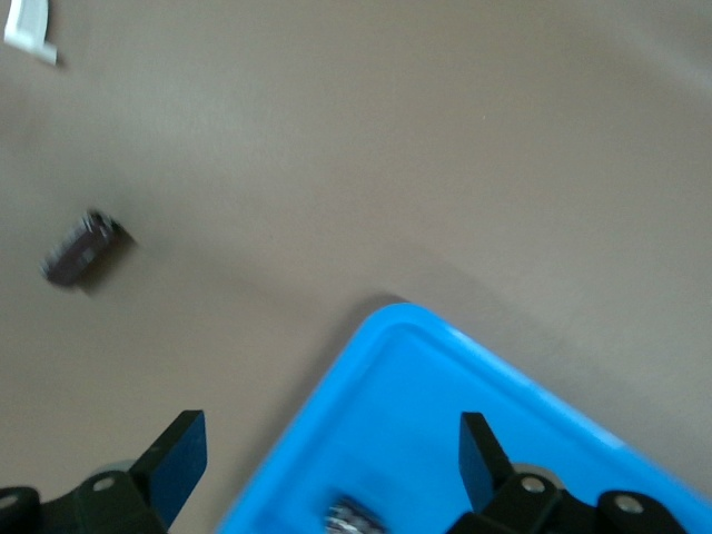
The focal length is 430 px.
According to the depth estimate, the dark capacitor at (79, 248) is 33 cm from the camera.
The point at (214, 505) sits 36 cm from the camera.
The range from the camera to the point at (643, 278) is 35 cm.
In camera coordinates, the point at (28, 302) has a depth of 36 cm.
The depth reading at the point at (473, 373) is 35 cm.
